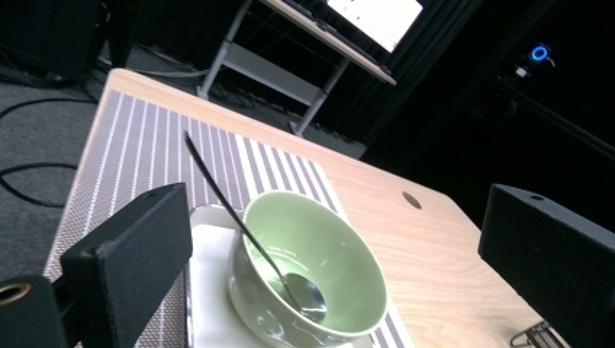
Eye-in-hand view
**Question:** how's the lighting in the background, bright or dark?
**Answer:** mostly dark

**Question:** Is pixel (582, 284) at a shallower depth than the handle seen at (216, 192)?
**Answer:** yes

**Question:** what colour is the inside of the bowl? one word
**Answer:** Green

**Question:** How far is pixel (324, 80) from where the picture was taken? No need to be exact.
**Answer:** 2.35 m

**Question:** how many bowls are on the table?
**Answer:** There is one bowl.

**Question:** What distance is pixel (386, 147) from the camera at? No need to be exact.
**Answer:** 1.81 m

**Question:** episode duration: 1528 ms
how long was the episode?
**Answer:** The episode lasted 1528 ms.

